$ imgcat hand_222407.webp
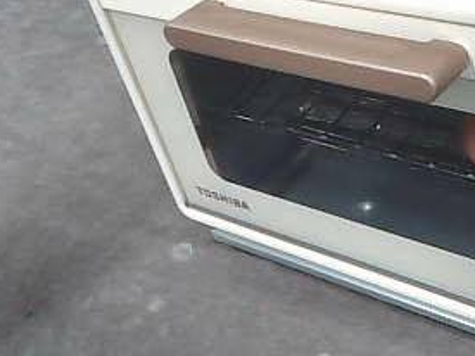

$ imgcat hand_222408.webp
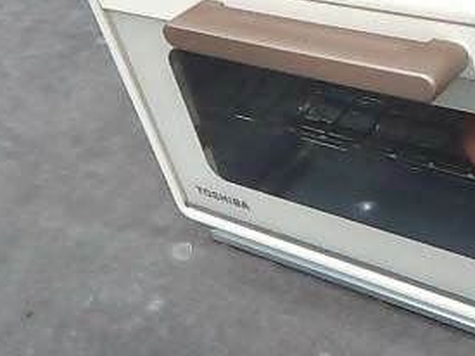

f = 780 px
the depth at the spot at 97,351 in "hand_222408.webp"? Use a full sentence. From the lens, the spot at 97,351 in "hand_222408.webp" is about 47.7 centimeters away.
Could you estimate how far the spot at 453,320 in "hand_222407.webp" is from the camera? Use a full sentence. Measured from the camera, the spot at 453,320 in "hand_222407.webp" is 39.9 centimeters away.
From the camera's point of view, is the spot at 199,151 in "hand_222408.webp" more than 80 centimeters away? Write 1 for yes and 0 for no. 0
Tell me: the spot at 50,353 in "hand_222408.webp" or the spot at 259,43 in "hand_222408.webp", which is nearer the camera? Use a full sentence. Depth-wise, of the spot at 50,353 in "hand_222408.webp" and the spot at 259,43 in "hand_222408.webp", the nearer is the spot at 259,43 in "hand_222408.webp".
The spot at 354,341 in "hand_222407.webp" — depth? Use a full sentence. The estimated depth of the spot at 354,341 in "hand_222407.webp" from the camera is 43.3 centimeters.
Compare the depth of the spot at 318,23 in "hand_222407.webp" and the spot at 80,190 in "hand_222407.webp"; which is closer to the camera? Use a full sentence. From the camera's viewpoint, the closer of the spot at 318,23 in "hand_222407.webp" and the spot at 80,190 in "hand_222407.webp" is the spot at 318,23 in "hand_222407.webp".
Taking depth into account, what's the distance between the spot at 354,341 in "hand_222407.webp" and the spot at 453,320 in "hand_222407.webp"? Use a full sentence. The estimated distance from the spot at 453,320 in "hand_222407.webp" to the spot at 354,341 in "hand_222407.webp" is 6.1 centimeters.
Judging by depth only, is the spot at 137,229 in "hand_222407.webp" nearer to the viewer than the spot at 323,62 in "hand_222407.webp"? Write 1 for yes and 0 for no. 0
